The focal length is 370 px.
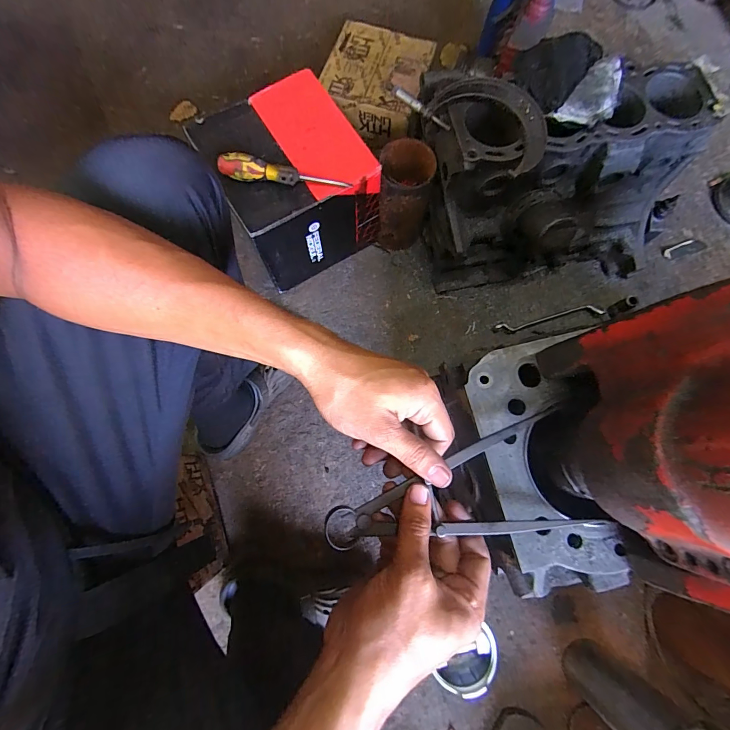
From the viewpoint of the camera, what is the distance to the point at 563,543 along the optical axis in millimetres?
291

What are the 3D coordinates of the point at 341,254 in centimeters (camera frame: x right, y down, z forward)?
(-4.7, -22.2, 73.7)

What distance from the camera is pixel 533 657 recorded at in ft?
1.971

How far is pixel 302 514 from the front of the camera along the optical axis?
65.2 centimetres

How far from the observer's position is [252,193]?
575 mm

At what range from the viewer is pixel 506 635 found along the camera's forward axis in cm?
61.2

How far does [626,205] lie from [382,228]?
44.1 centimetres

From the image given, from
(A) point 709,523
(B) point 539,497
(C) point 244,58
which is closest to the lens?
(A) point 709,523

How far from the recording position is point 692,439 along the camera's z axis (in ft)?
0.542

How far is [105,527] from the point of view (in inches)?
12.36

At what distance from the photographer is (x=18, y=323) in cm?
31.5

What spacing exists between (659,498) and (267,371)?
1.834 ft

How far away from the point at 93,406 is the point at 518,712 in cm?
75.1

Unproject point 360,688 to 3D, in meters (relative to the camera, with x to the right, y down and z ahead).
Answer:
(-0.002, 0.178, 0.203)

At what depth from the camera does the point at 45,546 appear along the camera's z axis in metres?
0.275

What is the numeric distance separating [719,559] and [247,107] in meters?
0.759

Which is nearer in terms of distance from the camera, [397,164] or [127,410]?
[127,410]

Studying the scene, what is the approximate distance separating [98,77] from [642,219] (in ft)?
4.087

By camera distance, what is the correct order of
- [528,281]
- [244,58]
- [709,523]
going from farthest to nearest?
1. [244,58]
2. [528,281]
3. [709,523]

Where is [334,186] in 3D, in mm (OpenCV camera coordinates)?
(-47, -273, 562)

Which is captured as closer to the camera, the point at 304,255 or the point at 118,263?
the point at 118,263

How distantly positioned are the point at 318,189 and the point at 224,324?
0.396 metres

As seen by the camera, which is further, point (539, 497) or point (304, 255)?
point (304, 255)
